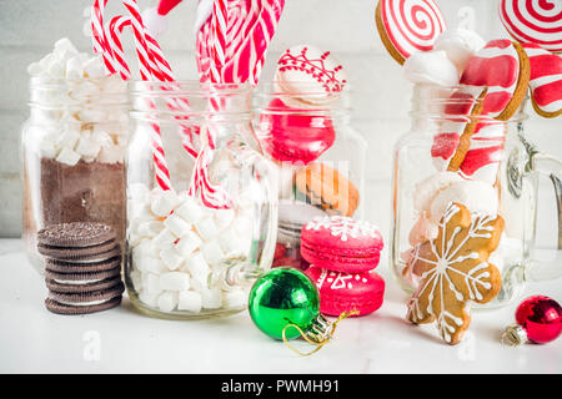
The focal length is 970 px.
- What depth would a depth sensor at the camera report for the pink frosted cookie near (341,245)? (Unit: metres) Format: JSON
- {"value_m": 0.56}
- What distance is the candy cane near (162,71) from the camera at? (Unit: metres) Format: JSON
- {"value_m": 0.57}
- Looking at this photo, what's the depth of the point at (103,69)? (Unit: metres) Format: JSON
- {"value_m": 0.61}
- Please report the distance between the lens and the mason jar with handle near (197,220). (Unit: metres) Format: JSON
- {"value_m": 0.55}
